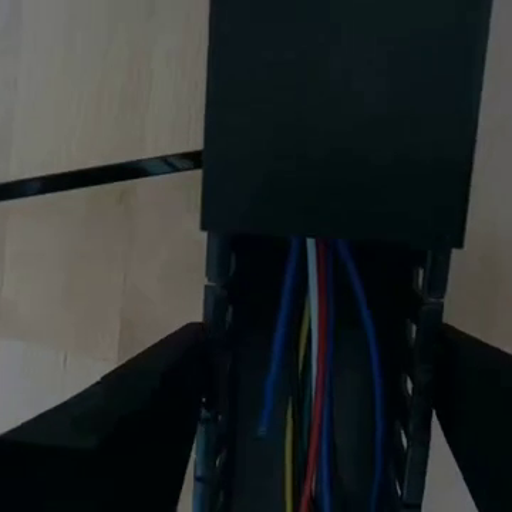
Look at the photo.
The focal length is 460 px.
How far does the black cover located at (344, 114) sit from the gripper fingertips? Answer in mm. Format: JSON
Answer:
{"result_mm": 53}
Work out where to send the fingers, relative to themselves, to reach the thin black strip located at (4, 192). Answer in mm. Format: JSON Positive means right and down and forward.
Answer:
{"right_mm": -97, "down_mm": -26, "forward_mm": 48}
